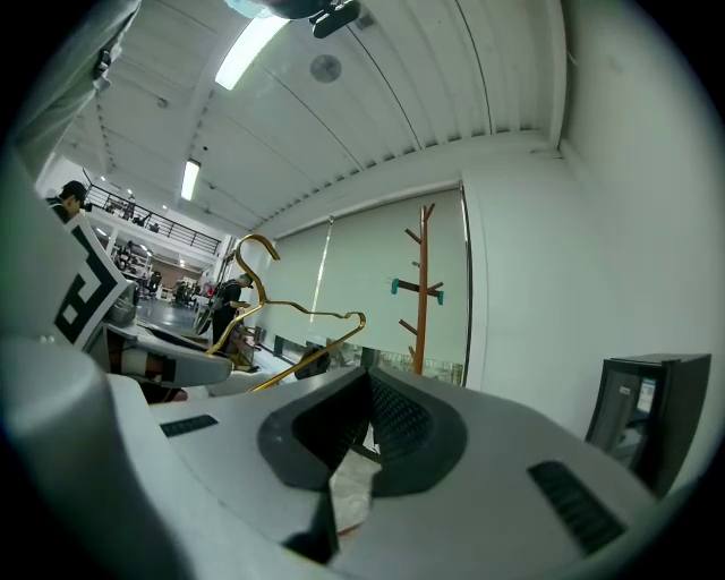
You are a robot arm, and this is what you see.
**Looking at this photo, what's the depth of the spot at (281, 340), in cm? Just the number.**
257.2

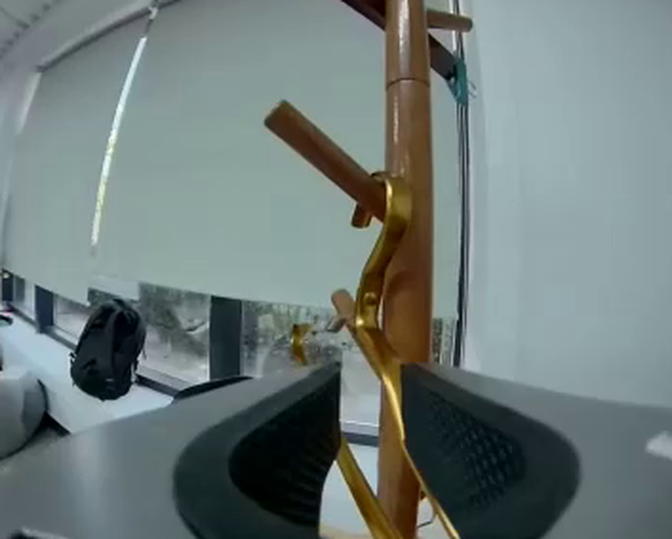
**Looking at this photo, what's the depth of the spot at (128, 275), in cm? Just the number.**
122.9

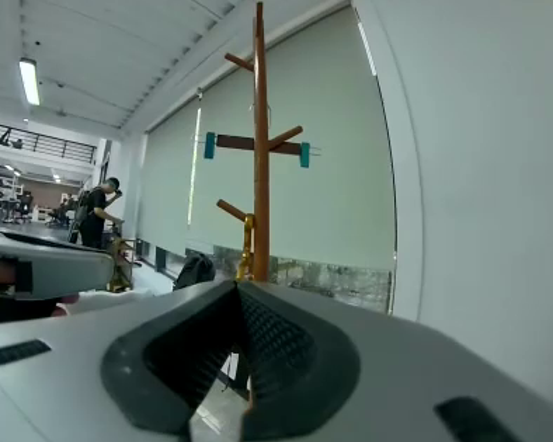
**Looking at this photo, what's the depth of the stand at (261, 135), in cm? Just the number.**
43.4

